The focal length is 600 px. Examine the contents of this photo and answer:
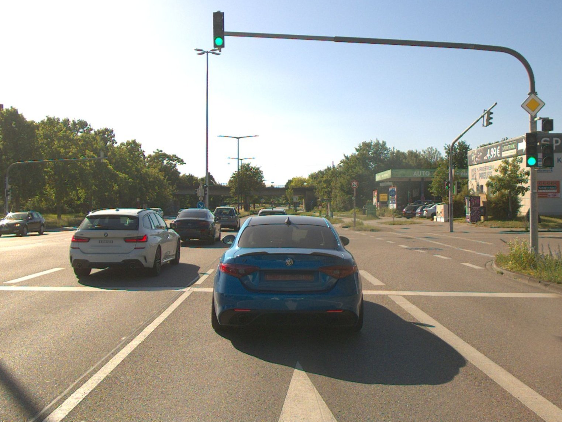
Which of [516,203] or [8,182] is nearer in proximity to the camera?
[516,203]

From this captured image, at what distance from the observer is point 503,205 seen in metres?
44.3

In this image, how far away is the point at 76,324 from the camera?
780 cm

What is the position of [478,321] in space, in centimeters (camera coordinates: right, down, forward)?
(279, 149, 836)

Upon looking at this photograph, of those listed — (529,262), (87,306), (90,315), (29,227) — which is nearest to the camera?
(90,315)

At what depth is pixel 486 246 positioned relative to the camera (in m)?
24.3

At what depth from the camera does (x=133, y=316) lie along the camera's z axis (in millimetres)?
8378

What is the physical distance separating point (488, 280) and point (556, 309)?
3515 millimetres

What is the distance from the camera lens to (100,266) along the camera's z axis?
1203 centimetres

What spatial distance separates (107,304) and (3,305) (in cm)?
164

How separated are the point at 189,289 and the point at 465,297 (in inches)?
198

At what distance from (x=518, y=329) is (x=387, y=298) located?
2.84 metres

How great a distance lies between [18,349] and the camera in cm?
656

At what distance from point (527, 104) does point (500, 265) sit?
398cm

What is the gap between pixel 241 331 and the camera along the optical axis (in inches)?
249

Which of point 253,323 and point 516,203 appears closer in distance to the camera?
point 253,323

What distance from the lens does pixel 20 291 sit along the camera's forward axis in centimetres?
1103

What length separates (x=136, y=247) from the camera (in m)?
12.1

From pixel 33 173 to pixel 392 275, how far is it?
5468cm

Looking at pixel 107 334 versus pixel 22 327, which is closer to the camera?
pixel 107 334

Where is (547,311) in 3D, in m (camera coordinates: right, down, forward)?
(4.16, 1.49, 9.20)

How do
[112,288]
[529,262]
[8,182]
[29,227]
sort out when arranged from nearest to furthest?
1. [112,288]
2. [529,262]
3. [29,227]
4. [8,182]

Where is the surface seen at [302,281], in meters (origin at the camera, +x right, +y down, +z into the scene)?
(0.24, 0.73, 6.44)
